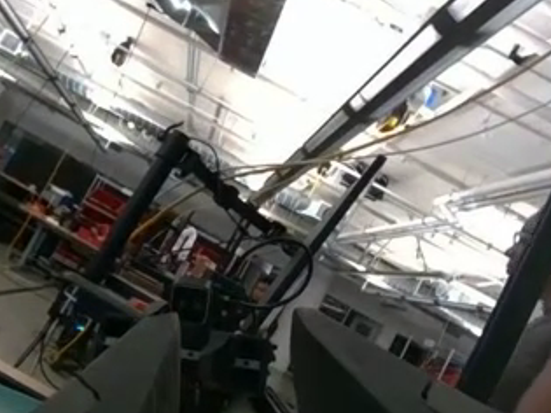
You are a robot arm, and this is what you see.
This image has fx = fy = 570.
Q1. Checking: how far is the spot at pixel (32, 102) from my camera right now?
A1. 4.66 m

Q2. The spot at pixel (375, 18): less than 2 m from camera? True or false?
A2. false

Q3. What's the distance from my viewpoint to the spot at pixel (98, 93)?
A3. 4.79 m

